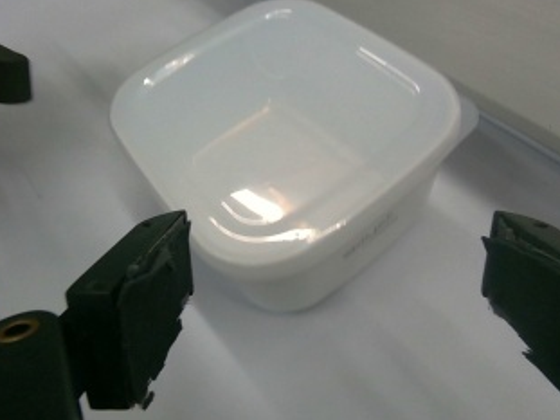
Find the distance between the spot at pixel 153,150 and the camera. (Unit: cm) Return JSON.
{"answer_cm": 14.8}
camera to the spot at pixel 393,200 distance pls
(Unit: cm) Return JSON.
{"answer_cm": 12.8}
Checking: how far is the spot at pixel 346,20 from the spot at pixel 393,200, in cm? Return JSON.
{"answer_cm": 9.2}
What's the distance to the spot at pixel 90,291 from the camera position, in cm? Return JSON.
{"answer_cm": 6.3}
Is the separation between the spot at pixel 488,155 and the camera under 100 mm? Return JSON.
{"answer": false}
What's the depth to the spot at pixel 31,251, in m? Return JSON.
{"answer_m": 0.219}
